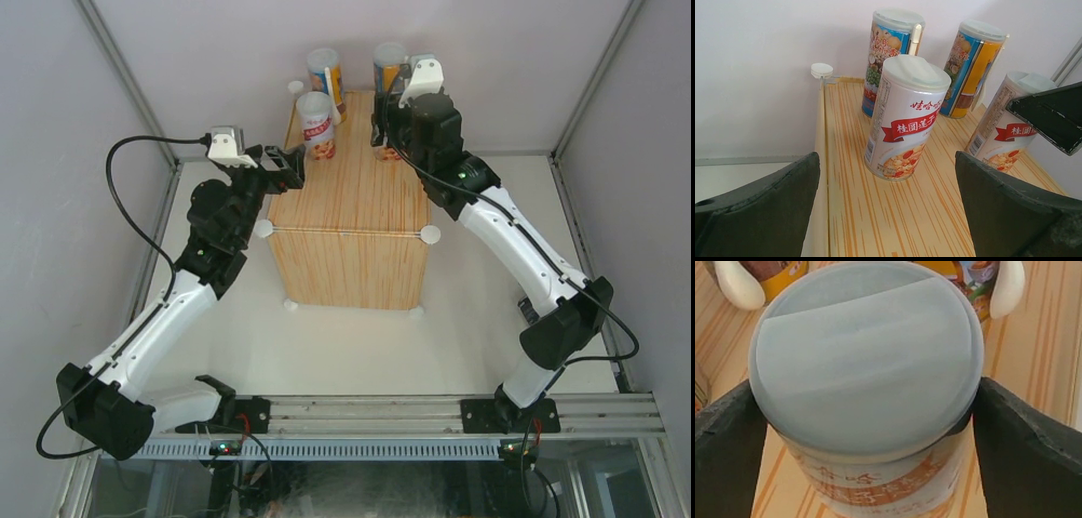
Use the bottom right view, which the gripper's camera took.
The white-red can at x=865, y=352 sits 2.5 centimetres from the gripper's fingertips.
